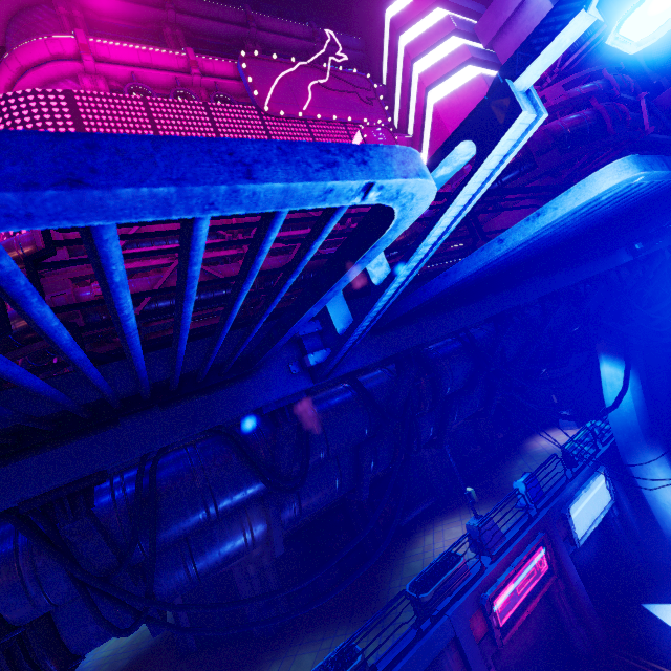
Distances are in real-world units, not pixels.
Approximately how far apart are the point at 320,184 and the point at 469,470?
20.7m

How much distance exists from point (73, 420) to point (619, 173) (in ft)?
10.4

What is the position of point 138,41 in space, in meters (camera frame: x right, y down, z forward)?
(-11.17, -16.71, 19.06)

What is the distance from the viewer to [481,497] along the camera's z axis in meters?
16.5

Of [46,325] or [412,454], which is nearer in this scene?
[46,325]

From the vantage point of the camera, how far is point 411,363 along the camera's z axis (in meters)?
3.63

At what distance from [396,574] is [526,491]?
6.04 m

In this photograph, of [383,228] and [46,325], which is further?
[383,228]

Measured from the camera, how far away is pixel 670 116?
51.3 feet

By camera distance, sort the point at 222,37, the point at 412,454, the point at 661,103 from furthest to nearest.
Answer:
the point at 222,37 → the point at 661,103 → the point at 412,454

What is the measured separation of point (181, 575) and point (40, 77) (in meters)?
22.9

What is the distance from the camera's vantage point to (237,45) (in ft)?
72.8

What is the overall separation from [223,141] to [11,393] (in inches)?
95.9

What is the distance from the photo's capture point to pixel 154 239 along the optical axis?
12.8 meters

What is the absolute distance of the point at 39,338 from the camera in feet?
34.9

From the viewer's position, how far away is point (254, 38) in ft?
73.8

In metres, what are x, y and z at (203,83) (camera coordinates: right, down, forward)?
(-7.56, -14.49, 19.28)

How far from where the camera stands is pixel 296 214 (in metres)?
15.9

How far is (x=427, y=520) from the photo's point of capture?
54.0 ft

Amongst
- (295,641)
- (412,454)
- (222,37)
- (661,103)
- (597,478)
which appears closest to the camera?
(412,454)

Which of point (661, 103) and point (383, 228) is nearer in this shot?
point (383, 228)

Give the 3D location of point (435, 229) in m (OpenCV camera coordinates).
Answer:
(0.45, -0.48, 1.50)

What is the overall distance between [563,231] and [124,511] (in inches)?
165
